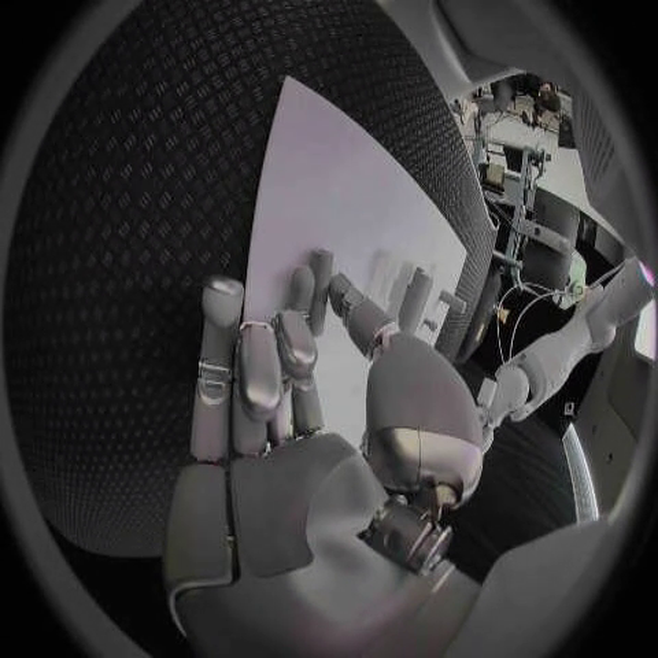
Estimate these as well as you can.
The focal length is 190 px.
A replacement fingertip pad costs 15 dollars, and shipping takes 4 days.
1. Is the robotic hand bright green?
No, the robotic hand is grey.
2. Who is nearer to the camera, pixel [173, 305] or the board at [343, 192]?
pixel [173, 305]
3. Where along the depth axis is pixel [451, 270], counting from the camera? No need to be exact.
11 inches
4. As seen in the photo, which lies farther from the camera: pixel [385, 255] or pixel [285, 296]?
pixel [385, 255]
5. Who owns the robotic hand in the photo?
Can't tell from the photo.
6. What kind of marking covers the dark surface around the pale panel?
It has a repeating pattern of small, short raised-looking dashes.
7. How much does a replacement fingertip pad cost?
15 dollars
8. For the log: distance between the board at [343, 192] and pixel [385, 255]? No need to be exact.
3 inches
